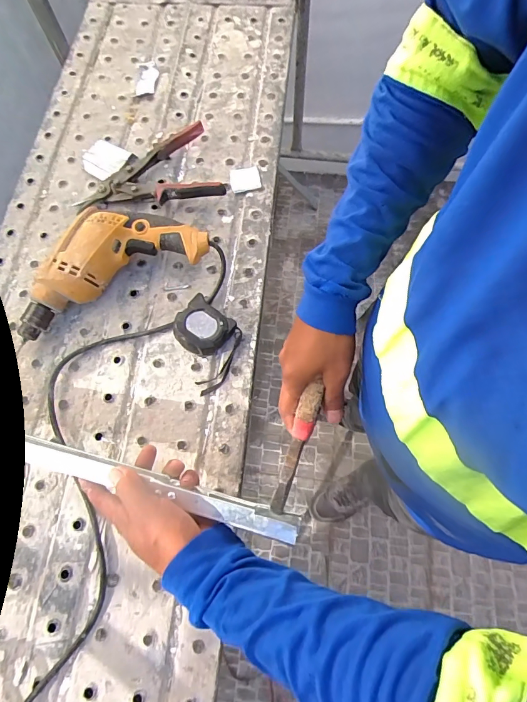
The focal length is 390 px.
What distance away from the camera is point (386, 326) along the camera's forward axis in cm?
30.5

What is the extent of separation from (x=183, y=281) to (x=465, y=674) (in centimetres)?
49.3

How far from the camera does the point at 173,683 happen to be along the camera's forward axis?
39.3 centimetres

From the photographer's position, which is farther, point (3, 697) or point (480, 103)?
point (3, 697)

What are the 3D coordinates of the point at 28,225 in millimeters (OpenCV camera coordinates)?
(-361, -193, 593)

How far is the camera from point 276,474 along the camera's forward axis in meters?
1.309

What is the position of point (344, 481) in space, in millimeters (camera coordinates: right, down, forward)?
(257, 413, 1223)

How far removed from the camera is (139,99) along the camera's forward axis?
67.9 centimetres

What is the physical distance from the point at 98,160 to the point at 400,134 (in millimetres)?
501

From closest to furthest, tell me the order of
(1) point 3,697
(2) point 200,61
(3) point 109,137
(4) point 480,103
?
(4) point 480,103
(1) point 3,697
(3) point 109,137
(2) point 200,61

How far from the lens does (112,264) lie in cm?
51.0

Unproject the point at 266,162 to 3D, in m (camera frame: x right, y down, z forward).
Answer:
(0.006, -0.305, 0.624)

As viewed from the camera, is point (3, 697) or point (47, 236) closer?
point (3, 697)

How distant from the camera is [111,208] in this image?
59.7cm

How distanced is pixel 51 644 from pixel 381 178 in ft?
1.828

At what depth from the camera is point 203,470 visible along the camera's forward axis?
0.465m

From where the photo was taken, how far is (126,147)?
64.2 cm

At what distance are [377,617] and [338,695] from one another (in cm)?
4.9

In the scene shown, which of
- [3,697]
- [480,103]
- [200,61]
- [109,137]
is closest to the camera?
[480,103]

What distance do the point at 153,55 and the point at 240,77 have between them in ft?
0.580

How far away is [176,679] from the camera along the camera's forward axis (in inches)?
15.54

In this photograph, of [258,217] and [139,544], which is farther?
[258,217]

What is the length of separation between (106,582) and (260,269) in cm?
42.8
